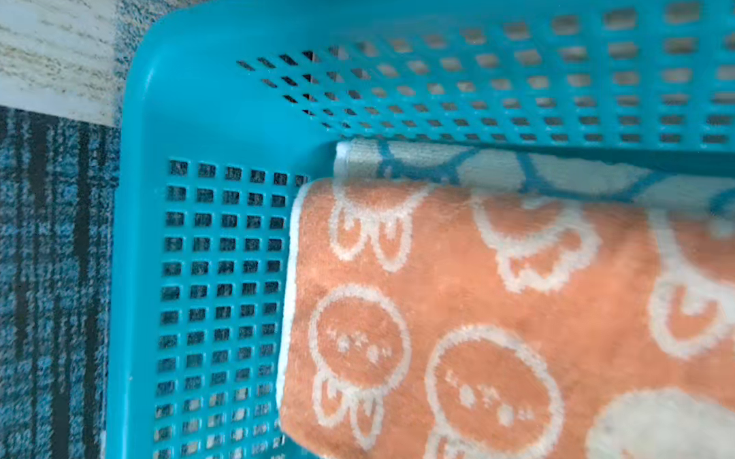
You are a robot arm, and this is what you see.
Where along the depth axis is the pale blue-printed towel @ 559,173, counting from the camera, in inches? Leave out the unit.
7.0
What distance is the surface at 625,35 from the camera at, in inches? Leave out the unit.
4.5
How far back from the lens is the surface at 43,51, in inches? Leave out the unit.
6.9
